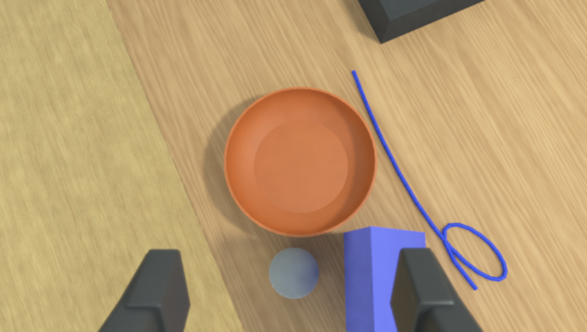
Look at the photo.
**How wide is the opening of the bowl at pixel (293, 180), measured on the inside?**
0.131 meters.

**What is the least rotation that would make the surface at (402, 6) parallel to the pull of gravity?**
90°.

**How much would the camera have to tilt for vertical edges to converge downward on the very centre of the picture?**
11°.

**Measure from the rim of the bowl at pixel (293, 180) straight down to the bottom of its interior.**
0.029 meters.

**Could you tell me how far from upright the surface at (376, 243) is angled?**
25°.

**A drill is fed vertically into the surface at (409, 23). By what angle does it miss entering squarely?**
90°.

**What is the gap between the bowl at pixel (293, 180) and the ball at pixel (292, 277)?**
0.010 meters.

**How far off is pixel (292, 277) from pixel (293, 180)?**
0.094 meters.

